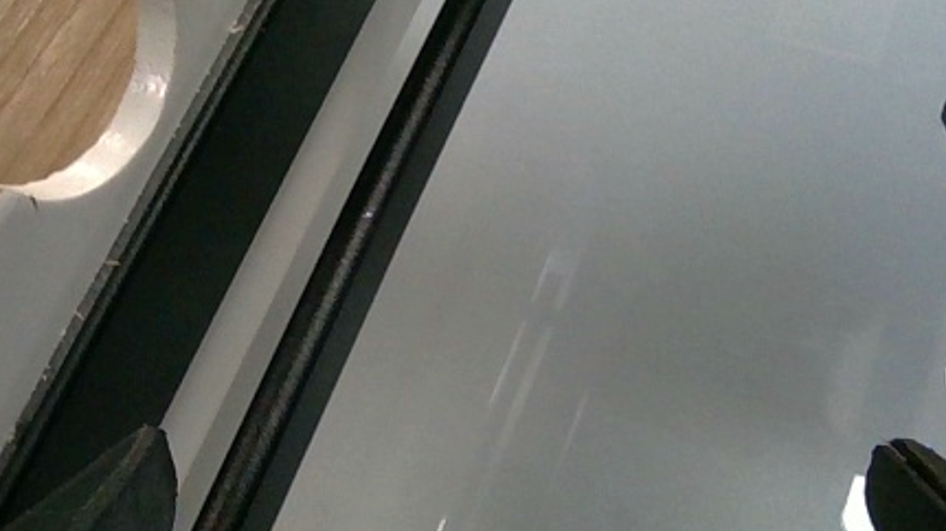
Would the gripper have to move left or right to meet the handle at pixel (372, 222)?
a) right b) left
b
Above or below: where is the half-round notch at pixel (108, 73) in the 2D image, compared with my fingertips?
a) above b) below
a
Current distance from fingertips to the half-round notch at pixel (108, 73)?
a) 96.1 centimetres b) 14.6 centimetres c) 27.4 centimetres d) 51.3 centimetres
b
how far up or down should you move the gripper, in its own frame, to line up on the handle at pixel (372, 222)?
Up 1.1 centimetres.
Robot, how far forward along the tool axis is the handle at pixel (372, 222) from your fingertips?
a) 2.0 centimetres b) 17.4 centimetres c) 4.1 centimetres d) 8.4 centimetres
c
